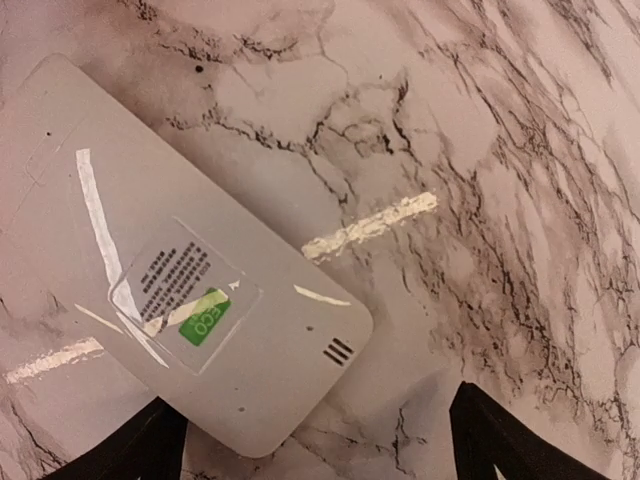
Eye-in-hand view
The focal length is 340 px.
Please report the distance between the lens and the surface at 69,348. Measure in millimetres. A rough figure will do.

91 millimetres

If I'm looking through this camera, how far away is the surface at 366,148 in millimetres? A rough figure will do.

106 millimetres

Give the depth of the surface at 206,287 relative to the camera. Measure in millimetres. A rough figure will do.

82 millimetres

Find the distance between the surface at 210,446 and the camera. Measure in millimetres. A rough figure will do.

95 millimetres

